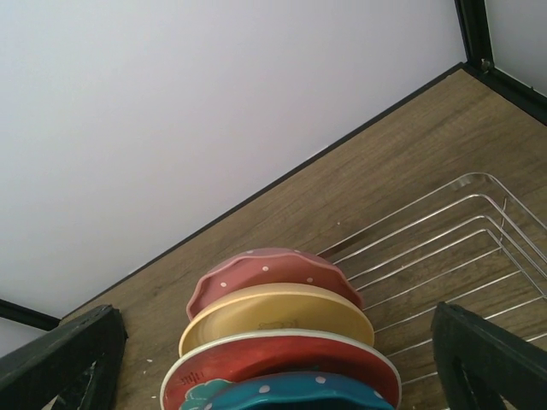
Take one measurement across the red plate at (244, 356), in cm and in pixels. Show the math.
Physical size ≈ 18.1 cm
Edge pixels: (169, 370), (394, 367)
Apparent size = √((394 − 169)² + (370 − 367)²) = 225 px
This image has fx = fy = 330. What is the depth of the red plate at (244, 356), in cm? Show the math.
Depth = focal length × physical size ÷ apparent size = 330 × 18.1 ÷ 225 = 26.5 cm
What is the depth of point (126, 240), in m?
0.77
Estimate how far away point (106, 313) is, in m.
0.09
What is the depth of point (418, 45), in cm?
56.8
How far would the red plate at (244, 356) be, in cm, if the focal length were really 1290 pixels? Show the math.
Depth = focal length × physical size ÷ apparent size = 1290 × 18.1 ÷ 225 = 103.8 cm
